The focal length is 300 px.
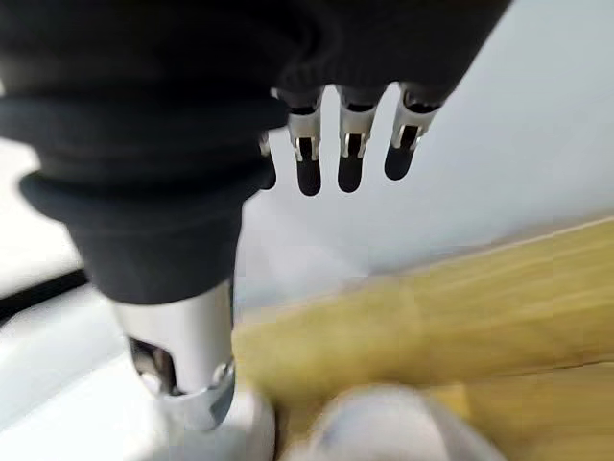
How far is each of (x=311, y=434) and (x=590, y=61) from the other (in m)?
0.242

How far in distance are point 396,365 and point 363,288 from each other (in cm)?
4.6

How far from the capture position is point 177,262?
0.054m

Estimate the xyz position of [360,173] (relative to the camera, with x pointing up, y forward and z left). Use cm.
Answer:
(3.6, 15.1, -3.3)

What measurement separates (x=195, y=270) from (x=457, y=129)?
17.1cm

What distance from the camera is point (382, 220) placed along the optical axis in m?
0.194

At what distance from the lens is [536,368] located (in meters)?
0.150

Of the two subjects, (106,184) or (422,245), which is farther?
(422,245)

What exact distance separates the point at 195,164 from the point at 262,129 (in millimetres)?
15

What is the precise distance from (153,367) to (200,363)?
0.010 metres

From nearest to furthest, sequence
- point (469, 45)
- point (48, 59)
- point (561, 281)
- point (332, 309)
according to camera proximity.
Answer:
point (48, 59)
point (469, 45)
point (561, 281)
point (332, 309)

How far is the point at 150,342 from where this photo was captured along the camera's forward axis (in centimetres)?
6.3

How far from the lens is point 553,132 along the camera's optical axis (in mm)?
152

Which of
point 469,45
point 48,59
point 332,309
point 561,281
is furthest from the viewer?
point 332,309

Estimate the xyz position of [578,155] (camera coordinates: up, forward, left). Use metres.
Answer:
(0.046, 0.151, -0.144)

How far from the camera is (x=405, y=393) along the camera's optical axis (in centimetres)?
15.4

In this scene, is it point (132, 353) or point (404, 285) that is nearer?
point (132, 353)

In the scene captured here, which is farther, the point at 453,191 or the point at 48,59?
the point at 453,191

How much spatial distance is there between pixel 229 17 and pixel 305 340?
0.166 m

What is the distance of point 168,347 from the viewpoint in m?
0.063

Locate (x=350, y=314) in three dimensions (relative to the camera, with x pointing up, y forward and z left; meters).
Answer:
(-0.039, 0.170, -0.032)

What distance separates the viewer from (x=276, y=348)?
0.189 metres

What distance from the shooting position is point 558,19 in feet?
0.462
